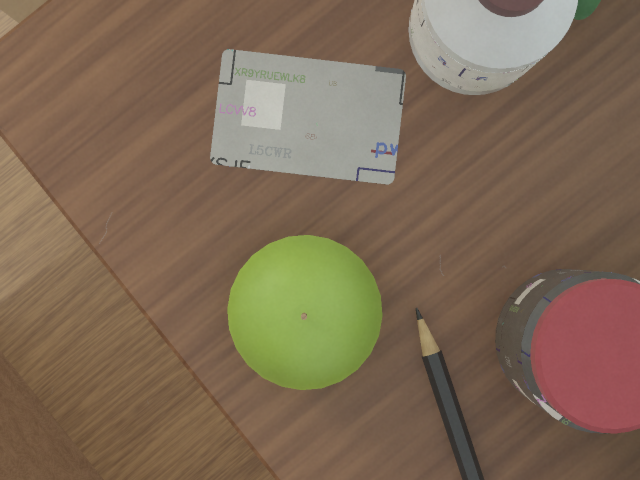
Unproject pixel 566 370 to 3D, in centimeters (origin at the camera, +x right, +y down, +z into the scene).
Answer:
(9.5, 5.0, 49.7)

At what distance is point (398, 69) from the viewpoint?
0.599 meters

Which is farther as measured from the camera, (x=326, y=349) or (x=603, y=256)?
(x=603, y=256)

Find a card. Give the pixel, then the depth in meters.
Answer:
(308,116), 0.599 meters

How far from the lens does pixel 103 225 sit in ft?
1.968

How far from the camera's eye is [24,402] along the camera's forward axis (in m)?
1.408

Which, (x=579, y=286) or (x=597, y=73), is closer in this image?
(x=579, y=286)

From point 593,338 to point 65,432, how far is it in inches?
41.88

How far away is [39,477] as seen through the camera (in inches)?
50.05

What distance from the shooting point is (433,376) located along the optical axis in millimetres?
590

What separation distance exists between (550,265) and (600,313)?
0.104m

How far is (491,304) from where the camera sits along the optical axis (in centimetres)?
59.9

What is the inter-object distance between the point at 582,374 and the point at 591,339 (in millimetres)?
14

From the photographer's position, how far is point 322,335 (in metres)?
0.538

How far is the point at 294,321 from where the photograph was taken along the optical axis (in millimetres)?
537

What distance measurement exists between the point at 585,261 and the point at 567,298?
0.107 metres

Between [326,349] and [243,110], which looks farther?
[243,110]

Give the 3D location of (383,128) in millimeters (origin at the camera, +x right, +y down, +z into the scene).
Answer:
(29, -52, 599)
